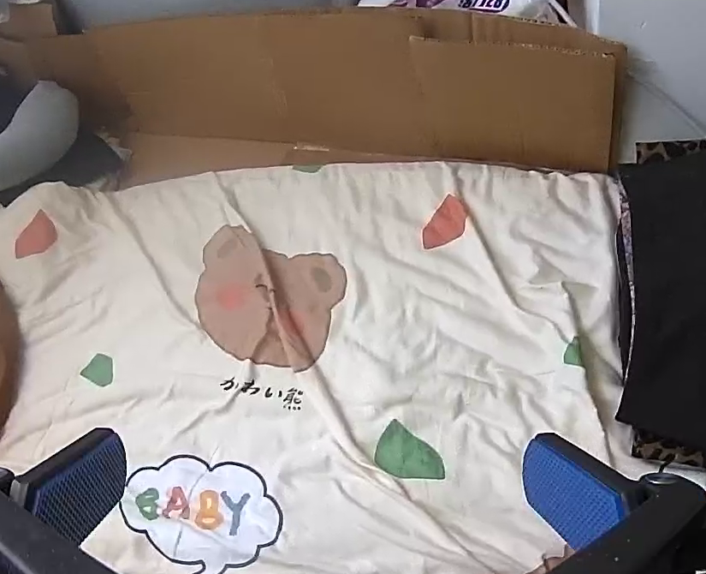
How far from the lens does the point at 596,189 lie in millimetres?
727

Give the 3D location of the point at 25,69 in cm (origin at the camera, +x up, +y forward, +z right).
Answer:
(36.8, 92.6, -55.1)

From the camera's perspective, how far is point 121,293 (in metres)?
0.795

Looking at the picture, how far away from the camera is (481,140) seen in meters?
0.783

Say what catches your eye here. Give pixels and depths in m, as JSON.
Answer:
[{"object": "cardboard", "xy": [343, 84], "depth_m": 0.793}]

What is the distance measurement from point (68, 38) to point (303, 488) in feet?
2.468

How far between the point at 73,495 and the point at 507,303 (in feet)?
1.994

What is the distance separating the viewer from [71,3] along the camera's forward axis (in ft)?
2.768

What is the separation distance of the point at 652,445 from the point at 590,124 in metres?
0.365

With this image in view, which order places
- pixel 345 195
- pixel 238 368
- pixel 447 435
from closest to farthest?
pixel 447 435, pixel 238 368, pixel 345 195

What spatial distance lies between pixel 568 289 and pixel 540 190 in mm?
145

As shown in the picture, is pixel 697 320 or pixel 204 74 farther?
pixel 204 74

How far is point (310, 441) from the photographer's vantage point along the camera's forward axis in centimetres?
63.0

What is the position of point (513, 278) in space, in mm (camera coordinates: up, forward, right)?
(10, 691, 179)

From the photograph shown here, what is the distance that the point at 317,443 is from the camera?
62.9cm

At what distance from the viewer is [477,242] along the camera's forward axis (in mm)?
728

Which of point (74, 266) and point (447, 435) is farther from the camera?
point (74, 266)

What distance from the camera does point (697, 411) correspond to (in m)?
0.513
